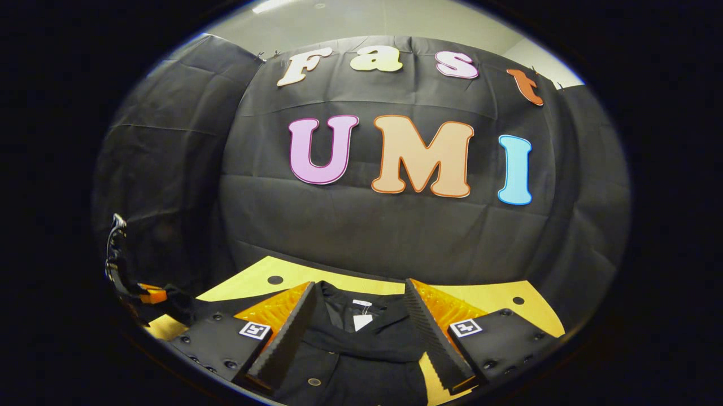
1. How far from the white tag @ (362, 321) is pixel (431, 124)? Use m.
About 0.709 m.
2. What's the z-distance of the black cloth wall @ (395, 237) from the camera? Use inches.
I'd say 25.2 in.
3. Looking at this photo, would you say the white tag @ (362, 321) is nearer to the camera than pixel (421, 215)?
Yep.
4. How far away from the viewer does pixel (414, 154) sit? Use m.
I'd estimate 0.558 m.
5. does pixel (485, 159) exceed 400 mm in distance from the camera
Yep.
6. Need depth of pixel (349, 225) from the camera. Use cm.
About 67.6 cm from the camera.
